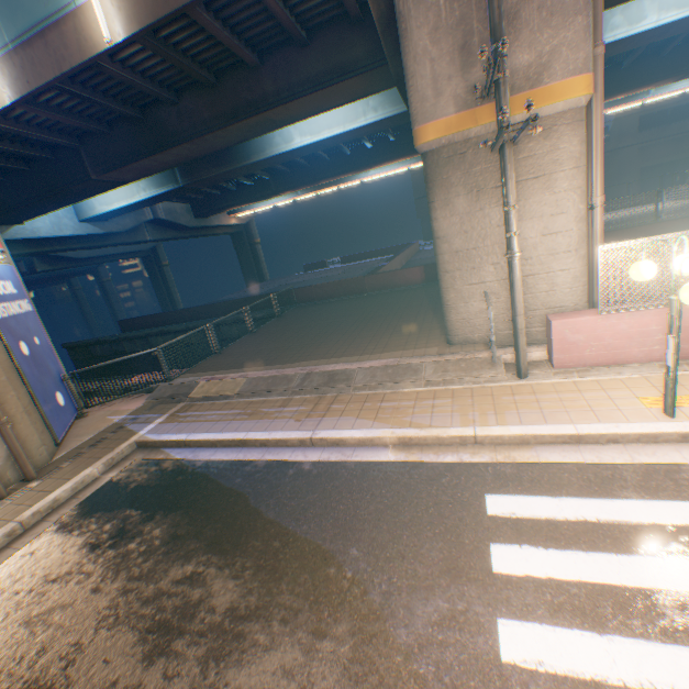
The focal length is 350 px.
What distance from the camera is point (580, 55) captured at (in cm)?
630

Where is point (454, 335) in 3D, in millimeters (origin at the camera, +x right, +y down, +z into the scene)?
(2717, -215, 8700)

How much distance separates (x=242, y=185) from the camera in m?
30.4

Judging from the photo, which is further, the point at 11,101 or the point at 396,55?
the point at 11,101

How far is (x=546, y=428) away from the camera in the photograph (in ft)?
17.2

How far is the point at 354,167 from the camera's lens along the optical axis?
27.3 m

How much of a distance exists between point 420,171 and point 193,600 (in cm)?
4921

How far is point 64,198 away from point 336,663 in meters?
21.5

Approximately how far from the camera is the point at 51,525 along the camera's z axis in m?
5.91

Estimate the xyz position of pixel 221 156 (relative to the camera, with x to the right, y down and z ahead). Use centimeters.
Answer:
(-651, -995, 1861)

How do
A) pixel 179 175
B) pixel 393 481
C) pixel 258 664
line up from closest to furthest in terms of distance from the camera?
pixel 258 664, pixel 393 481, pixel 179 175

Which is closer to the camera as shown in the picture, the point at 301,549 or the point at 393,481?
the point at 301,549

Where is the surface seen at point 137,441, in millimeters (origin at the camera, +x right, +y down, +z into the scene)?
(-4665, 2187, 7921)

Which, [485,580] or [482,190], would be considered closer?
[485,580]

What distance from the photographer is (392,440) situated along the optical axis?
593 cm

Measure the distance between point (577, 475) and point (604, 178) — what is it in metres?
49.6

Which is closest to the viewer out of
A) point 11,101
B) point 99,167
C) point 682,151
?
point 11,101

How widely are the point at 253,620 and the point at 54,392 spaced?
8635 mm

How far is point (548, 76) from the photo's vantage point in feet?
21.2

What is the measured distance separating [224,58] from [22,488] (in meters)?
12.9

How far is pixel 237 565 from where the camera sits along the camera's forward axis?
434cm

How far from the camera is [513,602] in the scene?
10.7 feet

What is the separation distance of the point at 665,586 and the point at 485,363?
4.63 metres
